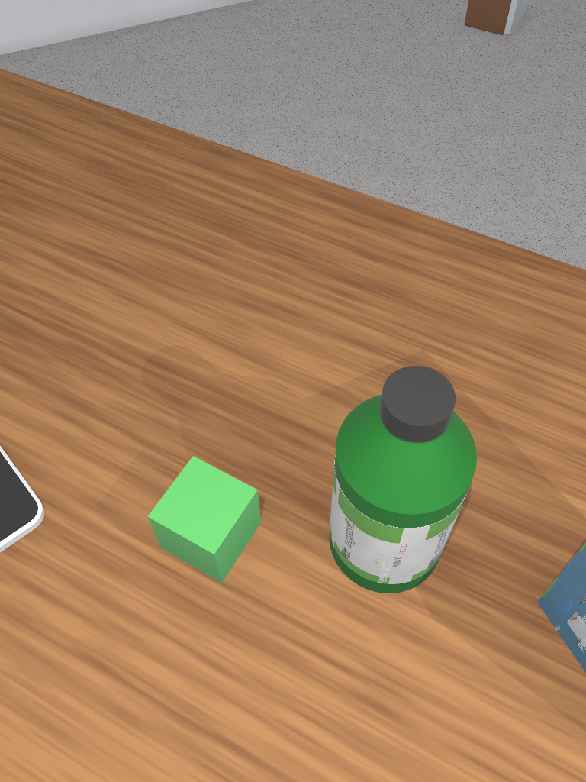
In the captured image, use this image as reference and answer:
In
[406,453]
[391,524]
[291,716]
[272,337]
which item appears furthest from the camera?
[272,337]

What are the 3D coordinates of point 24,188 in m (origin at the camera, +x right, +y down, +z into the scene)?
(-0.222, -0.167, 0.596)

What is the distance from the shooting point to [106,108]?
0.657 meters

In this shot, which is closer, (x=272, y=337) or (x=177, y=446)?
(x=177, y=446)

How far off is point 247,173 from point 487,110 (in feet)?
5.817

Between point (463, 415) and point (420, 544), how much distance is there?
0.465ft

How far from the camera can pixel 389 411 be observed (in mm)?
292

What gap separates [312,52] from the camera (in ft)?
7.610

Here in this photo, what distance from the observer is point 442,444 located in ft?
1.008

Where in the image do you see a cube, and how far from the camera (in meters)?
(206, 518), 0.381 meters

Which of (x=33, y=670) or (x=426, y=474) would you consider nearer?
(x=426, y=474)

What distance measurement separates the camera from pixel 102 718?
36.5cm

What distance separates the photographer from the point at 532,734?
0.359 m

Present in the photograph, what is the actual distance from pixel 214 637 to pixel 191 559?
0.141ft

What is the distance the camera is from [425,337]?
0.502 meters

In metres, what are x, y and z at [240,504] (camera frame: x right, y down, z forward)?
(-0.028, 0.060, 0.385)

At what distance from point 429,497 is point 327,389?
0.576ft

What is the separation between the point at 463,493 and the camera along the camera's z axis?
323 mm
